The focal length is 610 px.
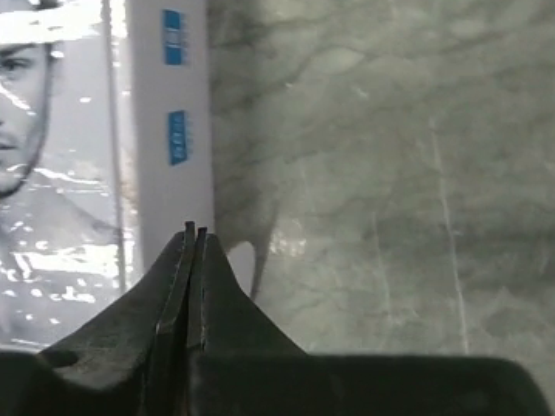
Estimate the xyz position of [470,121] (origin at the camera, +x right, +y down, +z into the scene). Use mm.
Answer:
(58, -27, 190)

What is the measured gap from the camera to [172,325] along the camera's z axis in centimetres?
8.9

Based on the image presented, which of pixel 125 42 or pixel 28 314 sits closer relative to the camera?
pixel 125 42

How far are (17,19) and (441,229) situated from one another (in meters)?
0.141

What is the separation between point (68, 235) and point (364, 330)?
0.105 metres

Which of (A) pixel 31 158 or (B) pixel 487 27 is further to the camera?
(B) pixel 487 27

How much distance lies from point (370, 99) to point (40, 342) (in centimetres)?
12.4

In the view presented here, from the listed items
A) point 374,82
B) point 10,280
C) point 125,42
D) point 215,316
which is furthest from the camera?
point 374,82

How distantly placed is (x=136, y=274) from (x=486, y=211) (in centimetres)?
10.8

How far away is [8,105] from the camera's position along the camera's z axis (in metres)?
0.158

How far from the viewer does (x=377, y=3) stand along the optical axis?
0.616 ft

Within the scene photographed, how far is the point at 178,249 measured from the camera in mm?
129

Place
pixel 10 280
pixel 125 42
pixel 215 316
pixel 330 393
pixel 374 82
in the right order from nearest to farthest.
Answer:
pixel 330 393 → pixel 215 316 → pixel 125 42 → pixel 10 280 → pixel 374 82

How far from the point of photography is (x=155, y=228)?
0.166 meters

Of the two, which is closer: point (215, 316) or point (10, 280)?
point (215, 316)

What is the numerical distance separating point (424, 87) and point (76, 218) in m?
0.111

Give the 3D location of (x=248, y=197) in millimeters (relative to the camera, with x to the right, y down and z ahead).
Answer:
(-11, -4, 212)

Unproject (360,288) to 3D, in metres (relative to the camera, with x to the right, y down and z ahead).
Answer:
(0.027, 0.027, 0.210)

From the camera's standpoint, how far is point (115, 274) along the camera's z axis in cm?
16.2

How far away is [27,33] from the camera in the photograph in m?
0.152

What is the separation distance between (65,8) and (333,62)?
8.6cm

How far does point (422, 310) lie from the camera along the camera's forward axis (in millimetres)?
207

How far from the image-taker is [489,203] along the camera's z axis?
19.4 centimetres
